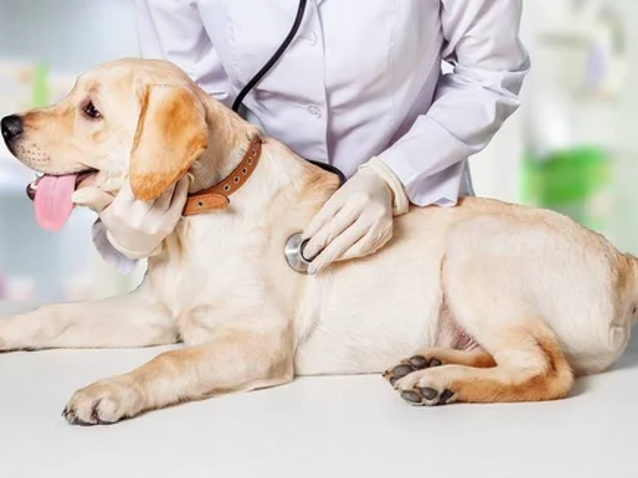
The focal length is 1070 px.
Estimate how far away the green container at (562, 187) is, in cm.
337.7
